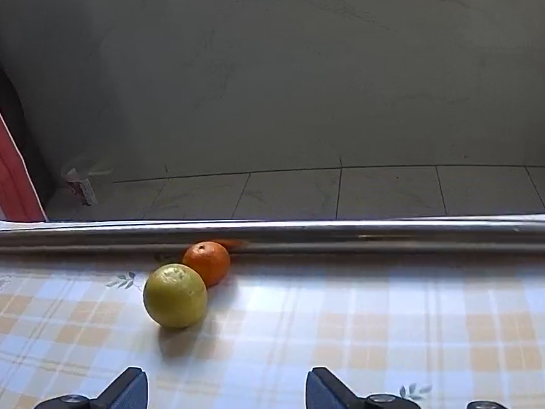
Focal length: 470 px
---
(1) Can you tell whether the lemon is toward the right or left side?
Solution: left
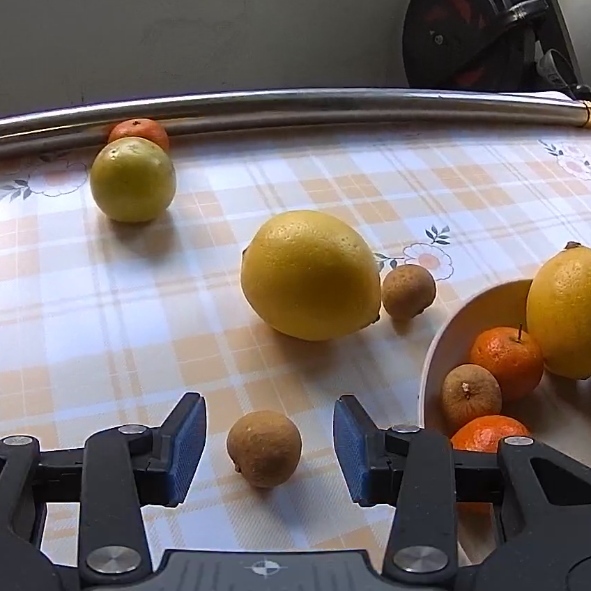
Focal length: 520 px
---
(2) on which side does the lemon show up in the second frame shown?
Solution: right
